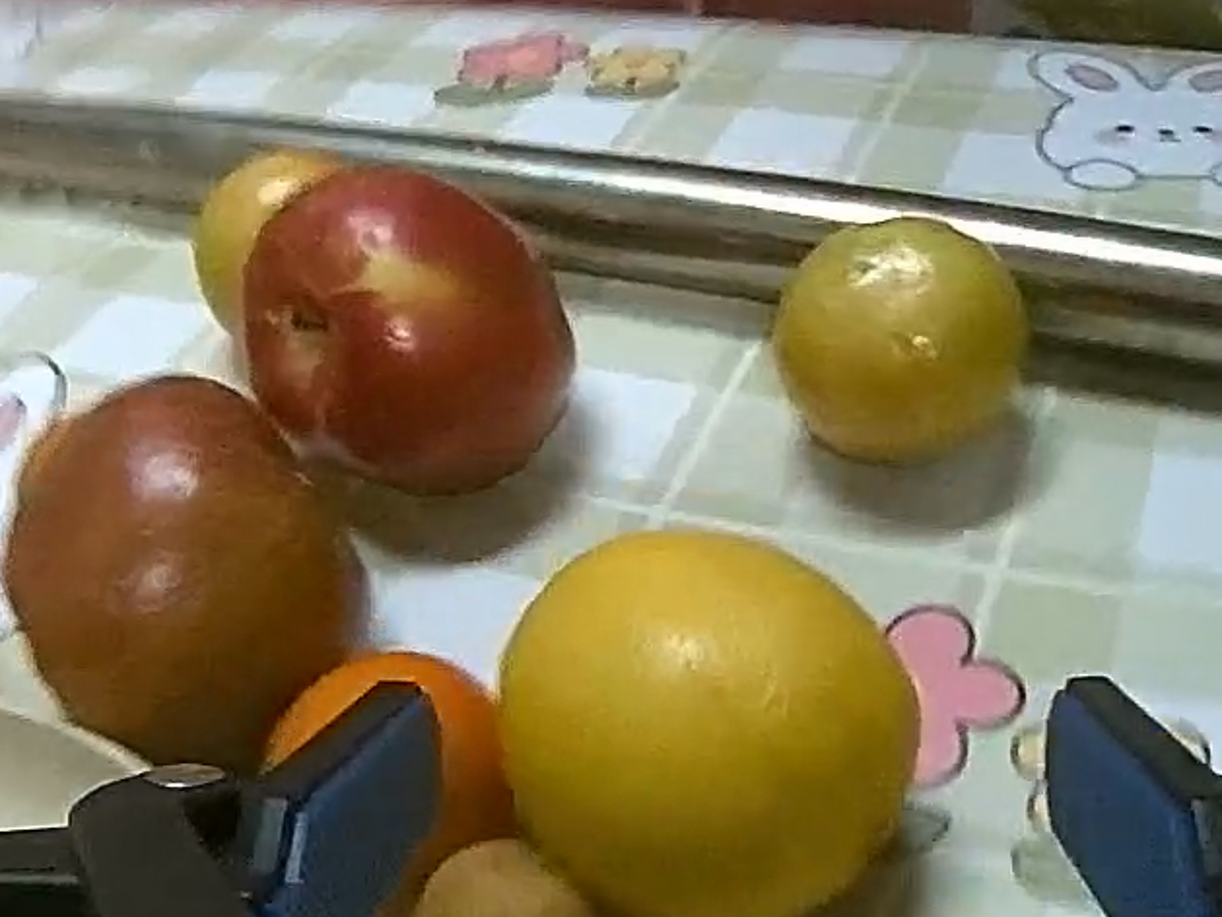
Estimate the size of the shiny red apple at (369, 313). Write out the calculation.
Actual size: about 7.2 cm
Edges: (248, 262), (567, 396)
Size in pixels = sqrt((567 - 248)^2 + (396 - 262)^2) = 346 px
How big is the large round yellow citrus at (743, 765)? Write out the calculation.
Actual size: about 6.1 cm
Edges: (537, 597), (865, 865)
Size in pixels = sqrt((865 - 537)^2 + (865 - 597)^2) = 424 px
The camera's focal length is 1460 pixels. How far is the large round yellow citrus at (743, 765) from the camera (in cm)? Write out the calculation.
Distance from the camera = focal length * actual size / size in pixels = 1460 * 6.1 / 424 = 21.0 cm
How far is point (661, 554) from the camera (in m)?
0.211
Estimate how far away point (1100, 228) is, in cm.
31.0
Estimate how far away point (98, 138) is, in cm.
40.9
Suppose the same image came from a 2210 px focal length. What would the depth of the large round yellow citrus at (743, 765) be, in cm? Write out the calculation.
Distance from the camera = focal length * actual size / size in pixels = 2210 * 6.1 / 424 = 31.8 cm
